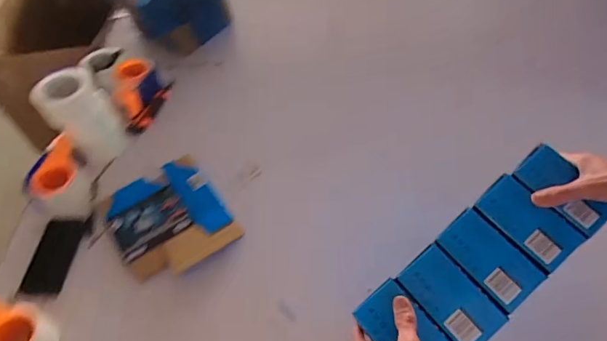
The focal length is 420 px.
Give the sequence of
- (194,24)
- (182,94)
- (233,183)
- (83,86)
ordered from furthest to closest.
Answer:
(194,24) → (182,94) → (233,183) → (83,86)

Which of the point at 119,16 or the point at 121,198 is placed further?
the point at 119,16

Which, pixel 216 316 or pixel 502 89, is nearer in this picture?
pixel 216 316

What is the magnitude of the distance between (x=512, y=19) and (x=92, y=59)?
52.06 inches

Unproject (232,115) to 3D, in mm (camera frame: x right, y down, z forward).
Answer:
(-133, -102, 786)

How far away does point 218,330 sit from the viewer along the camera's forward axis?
0.700 m

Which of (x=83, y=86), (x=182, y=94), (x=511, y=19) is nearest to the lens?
(x=83, y=86)

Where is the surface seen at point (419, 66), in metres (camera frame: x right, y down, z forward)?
(0.373, -0.337, 1.372)

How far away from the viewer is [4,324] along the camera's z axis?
642 mm

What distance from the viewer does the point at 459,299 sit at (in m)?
0.512

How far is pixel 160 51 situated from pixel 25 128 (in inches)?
22.04

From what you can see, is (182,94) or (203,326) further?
(182,94)

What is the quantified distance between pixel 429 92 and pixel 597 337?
91.4 centimetres

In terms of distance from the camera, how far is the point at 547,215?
54.1 centimetres

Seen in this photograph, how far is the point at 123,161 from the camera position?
3.035ft

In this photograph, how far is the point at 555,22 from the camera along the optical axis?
1469 millimetres

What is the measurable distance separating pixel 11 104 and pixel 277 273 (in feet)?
3.196

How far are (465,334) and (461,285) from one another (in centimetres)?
5.5

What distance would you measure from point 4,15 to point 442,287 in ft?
6.017

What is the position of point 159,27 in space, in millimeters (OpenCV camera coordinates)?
(-382, -377, 1109)

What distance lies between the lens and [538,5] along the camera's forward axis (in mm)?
1456

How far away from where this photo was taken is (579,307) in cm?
69.8

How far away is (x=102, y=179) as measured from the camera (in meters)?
0.932
